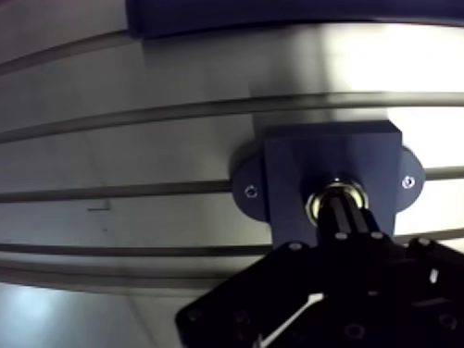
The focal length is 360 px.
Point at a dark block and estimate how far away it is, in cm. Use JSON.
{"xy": [292, 162], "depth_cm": 18.9}
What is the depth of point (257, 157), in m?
0.20
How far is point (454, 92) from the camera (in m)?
0.20
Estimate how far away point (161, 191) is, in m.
0.23
